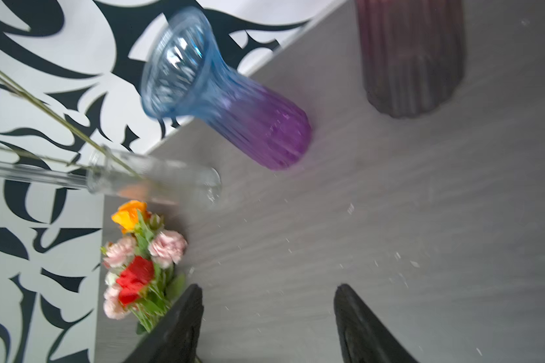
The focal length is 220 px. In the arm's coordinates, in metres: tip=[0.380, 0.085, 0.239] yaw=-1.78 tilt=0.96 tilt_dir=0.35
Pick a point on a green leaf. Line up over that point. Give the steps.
Green leaf: pixel (176, 287)
Spot straight below the gripper: (380, 259)
Error right in the picture: about -0.393 m
Error up in the picture: about -0.064 m
Picture right, in the arm's axes = (cos(yaw), sin(yaw)) = (cos(-1.78), sin(-1.78)) = (-0.208, -0.978)
Picture up, in the arm's axes = (-sin(yaw), cos(yaw)) = (0.978, -0.208)
Move = error right * picture right + error up * picture up = -0.393 * (-0.208, -0.978) + (-0.064) * (0.978, -0.208) = (0.019, 0.398) m
New position = tip + move = (0.380, 0.085) + (0.019, 0.398) = (0.399, 0.483) m
Length of the move = sqrt(0.019^2 + 0.398^2) = 0.398 m
Lined up to begin with (within 0.02 m)? 0.398 >= 0.02, so no
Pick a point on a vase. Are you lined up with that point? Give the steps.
Vase: pixel (256, 109)
Spot straight below the gripper: (380, 259)
Error right in the picture: about -0.084 m
Error up in the picture: about 0.156 m
Picture right, in the arm's axes = (cos(yaw), sin(yaw)) = (cos(-1.78), sin(-1.78)) = (-0.208, -0.978)
Picture up, in the arm's axes = (-sin(yaw), cos(yaw)) = (0.978, -0.208)
Move = error right * picture right + error up * picture up = -0.084 * (-0.208, -0.978) + 0.156 * (0.978, -0.208) = (0.170, 0.050) m
New position = tip + move = (0.380, 0.085) + (0.170, 0.050) = (0.550, 0.135) m
Length of the move = sqrt(0.170^2 + 0.050^2) = 0.177 m
Lined up (within 0.02 m)? 0.177 >= 0.02, so no
